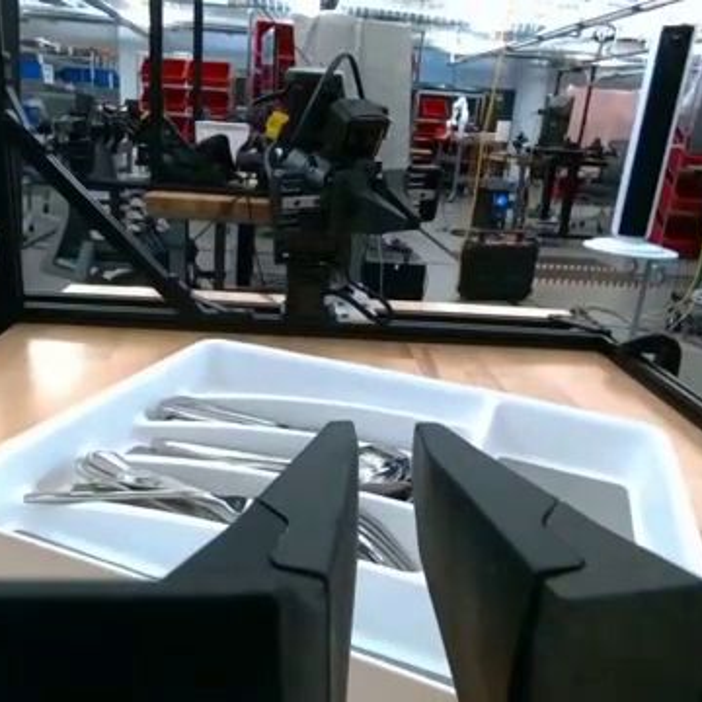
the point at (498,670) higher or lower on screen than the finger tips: lower
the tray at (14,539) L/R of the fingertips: left
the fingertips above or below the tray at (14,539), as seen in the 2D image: above
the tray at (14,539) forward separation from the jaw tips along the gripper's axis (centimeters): 15.1
